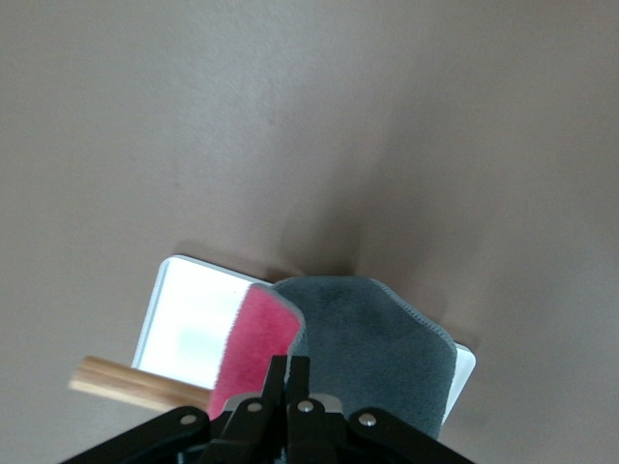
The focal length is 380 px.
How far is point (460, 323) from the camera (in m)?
0.28
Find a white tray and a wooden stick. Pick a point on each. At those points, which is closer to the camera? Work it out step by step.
White tray: at (194, 323), depth ≈ 26.3 cm
Wooden stick: at (127, 381), depth ≈ 16.8 cm
Compare the depths: 16.8 < 26.3
Answer: wooden stick
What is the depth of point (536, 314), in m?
0.28
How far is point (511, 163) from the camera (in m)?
0.25
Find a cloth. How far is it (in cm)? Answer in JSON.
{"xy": [377, 338], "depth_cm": 20.5}
